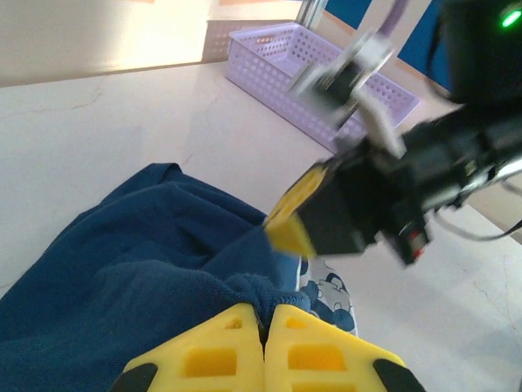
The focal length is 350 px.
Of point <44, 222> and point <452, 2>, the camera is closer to point <452, 2>.
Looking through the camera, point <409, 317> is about forty-one centimetres away.
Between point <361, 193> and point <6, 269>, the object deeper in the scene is point <6, 269>.
